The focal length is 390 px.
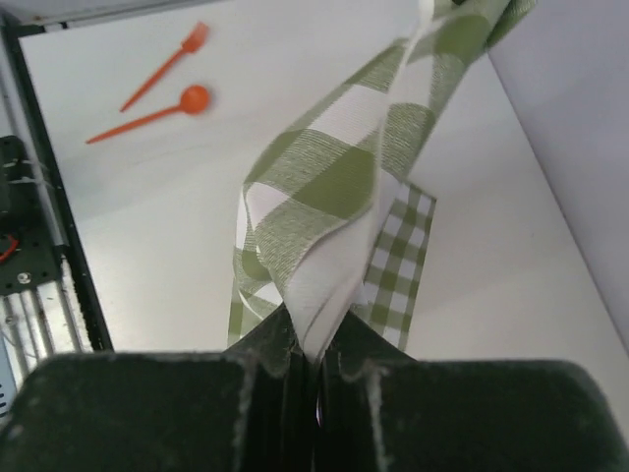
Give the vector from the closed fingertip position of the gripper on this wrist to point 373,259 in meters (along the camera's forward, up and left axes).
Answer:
(0.403, -0.017, -0.083)

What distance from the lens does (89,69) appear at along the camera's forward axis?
541 millimetres

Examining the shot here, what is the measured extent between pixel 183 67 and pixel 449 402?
631 mm

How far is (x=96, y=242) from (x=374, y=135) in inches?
18.92

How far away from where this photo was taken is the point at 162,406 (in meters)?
0.031

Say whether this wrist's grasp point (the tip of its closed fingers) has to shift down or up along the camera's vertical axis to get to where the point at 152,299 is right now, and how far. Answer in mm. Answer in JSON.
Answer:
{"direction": "down", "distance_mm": 65}

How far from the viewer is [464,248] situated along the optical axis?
591 mm

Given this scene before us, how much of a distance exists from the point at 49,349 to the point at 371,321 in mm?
407

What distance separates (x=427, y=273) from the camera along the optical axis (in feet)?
1.874

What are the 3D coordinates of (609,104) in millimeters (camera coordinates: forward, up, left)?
(526, 181, -404)

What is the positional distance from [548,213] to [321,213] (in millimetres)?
640

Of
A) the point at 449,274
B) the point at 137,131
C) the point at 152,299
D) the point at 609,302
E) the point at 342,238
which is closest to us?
the point at 342,238

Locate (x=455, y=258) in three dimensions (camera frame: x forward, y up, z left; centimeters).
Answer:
(58.5, -3.4, -21.0)

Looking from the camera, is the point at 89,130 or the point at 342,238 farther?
the point at 89,130

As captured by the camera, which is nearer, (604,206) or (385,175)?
(385,175)

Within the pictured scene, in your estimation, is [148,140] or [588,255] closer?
[148,140]

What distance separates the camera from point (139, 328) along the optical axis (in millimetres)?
485

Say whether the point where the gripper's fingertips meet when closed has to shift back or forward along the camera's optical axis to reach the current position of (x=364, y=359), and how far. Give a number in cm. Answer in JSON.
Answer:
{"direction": "back", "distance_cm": 7.8}

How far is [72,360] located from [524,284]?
666mm

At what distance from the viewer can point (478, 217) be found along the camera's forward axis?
0.606 metres

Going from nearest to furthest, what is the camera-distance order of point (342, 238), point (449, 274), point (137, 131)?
point (342, 238), point (137, 131), point (449, 274)

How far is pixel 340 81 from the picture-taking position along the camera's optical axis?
608 mm

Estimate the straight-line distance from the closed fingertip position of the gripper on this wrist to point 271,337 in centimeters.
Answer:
6.5

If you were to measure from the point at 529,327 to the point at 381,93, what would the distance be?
576 millimetres

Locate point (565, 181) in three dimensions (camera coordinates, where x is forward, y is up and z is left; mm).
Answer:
(627, 90, -409)

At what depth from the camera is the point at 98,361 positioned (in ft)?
0.109

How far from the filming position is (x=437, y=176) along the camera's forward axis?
0.607m
